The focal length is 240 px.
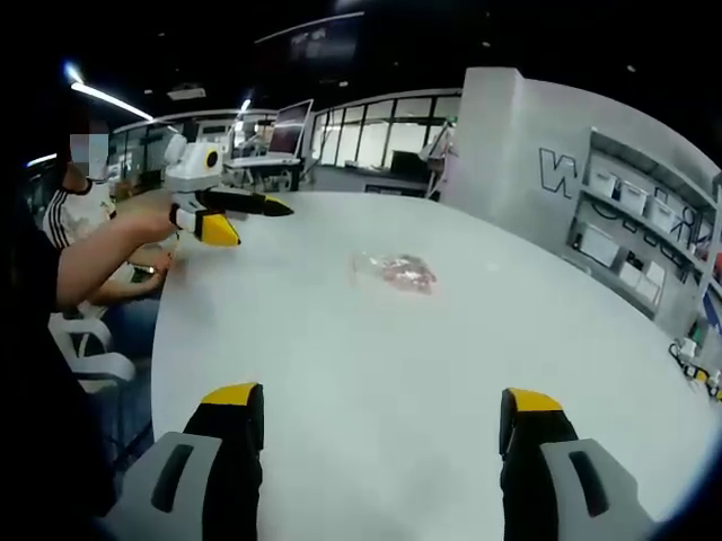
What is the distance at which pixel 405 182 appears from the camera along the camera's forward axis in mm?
2778

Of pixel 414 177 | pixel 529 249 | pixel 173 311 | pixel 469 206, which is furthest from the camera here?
pixel 414 177

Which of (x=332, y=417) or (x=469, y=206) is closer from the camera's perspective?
(x=332, y=417)

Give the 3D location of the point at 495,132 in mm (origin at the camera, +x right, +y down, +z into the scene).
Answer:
(1395, -1731, 2122)

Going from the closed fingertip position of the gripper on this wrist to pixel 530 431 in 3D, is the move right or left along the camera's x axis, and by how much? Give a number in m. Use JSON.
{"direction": "right", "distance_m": 0.045}

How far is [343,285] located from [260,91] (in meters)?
6.076

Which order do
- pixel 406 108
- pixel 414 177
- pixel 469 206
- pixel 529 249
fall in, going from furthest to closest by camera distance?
pixel 406 108 → pixel 414 177 → pixel 469 206 → pixel 529 249

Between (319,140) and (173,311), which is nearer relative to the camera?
(173,311)

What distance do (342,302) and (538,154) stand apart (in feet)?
9.570

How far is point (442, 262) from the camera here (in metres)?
0.459

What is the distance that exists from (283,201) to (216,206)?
0.476 metres

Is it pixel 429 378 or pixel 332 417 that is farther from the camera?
pixel 429 378

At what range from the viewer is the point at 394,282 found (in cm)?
34.1

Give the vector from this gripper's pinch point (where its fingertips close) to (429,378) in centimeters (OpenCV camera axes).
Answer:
(3.6, 3.0, 6.8)

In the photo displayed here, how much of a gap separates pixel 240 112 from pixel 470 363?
21.547 ft

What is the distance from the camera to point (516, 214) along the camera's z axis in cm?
233.1

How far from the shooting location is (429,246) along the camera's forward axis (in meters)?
0.533

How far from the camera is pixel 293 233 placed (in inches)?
18.00

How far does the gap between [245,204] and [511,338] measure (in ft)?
1.355

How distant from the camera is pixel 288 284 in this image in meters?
0.289

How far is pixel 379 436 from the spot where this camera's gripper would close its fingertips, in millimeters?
54

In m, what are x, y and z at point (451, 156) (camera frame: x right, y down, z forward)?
(0.956, -1.573, 2.598)

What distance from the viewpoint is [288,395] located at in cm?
15.6

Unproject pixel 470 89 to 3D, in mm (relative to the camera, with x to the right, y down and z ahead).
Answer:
(1206, -2430, 2113)

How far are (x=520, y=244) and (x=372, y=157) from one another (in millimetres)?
4226

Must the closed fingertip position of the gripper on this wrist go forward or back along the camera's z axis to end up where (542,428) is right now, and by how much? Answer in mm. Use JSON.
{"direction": "back", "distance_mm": 69}

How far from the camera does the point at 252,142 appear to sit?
353.3cm
